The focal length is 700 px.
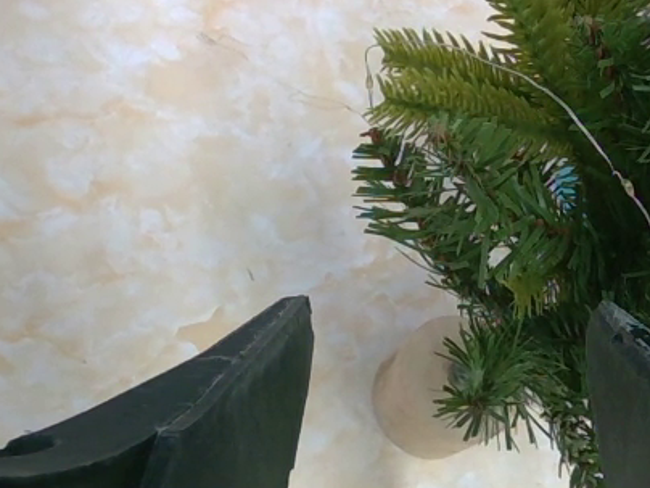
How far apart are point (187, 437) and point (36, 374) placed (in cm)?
32.5

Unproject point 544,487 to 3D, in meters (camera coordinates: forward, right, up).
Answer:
(0.426, 0.139, -0.154)

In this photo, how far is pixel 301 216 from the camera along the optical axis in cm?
46.3

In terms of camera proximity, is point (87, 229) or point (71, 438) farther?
point (87, 229)

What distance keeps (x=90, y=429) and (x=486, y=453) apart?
38.0 centimetres

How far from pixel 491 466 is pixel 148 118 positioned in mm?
307

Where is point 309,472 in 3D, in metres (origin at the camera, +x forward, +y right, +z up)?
(0.393, -0.007, -0.126)

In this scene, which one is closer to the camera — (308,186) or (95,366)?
(95,366)

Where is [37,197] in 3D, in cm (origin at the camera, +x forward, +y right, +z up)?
(42.1, -15.8, 2.7)

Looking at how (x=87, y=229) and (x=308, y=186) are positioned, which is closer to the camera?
(x=87, y=229)

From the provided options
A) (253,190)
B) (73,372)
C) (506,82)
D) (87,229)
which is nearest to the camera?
(506,82)

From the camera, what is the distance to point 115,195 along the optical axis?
0.434m

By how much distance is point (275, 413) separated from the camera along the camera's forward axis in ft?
0.400

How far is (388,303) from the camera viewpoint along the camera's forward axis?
17.85 inches

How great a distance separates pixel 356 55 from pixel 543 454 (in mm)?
323

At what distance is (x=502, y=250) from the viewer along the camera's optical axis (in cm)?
19.2

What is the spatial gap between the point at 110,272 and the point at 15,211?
0.198 feet

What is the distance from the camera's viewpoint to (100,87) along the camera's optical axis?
46.3cm

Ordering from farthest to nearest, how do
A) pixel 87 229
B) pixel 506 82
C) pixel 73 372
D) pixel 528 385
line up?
pixel 87 229 > pixel 73 372 > pixel 528 385 > pixel 506 82

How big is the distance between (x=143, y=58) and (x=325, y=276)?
190mm

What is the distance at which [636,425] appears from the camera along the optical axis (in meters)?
0.101

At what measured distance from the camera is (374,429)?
0.414 metres

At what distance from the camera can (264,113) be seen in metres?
0.491
